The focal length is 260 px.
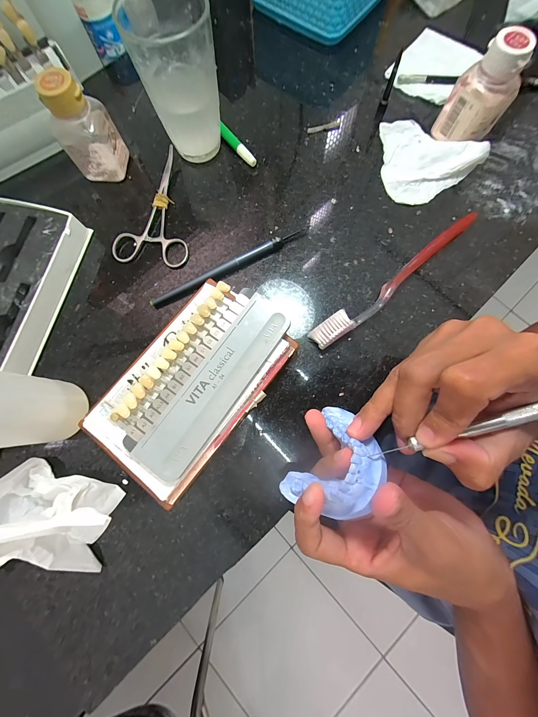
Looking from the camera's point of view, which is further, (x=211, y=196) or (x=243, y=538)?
(x=211, y=196)

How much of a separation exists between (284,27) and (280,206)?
0.239m

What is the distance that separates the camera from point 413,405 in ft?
0.468

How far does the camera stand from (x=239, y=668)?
871 millimetres

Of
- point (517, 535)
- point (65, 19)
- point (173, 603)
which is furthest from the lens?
point (65, 19)

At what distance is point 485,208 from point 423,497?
26.6 cm

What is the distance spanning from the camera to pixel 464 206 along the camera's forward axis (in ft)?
0.815

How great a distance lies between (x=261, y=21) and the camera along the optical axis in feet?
1.017

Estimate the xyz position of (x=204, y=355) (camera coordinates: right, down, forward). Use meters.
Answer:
(-0.049, -0.002, 0.198)

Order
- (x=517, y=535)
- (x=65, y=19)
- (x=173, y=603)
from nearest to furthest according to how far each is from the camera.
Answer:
(x=173, y=603) < (x=517, y=535) < (x=65, y=19)

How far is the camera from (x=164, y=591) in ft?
0.609

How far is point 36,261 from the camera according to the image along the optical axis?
0.720 ft

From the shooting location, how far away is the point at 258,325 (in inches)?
7.88

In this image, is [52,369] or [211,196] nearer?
[52,369]

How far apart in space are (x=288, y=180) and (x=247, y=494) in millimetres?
289

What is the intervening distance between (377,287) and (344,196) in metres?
0.099

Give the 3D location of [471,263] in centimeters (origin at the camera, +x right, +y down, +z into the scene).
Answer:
(18.3, -8.6, 23.6)

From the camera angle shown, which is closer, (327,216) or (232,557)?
(232,557)

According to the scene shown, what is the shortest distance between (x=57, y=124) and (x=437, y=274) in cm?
34.5

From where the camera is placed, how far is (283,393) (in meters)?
0.215

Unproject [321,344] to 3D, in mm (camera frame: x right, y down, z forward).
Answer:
(43, -11, 215)

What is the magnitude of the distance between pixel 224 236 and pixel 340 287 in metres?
0.119

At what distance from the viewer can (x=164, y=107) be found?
8.59 inches
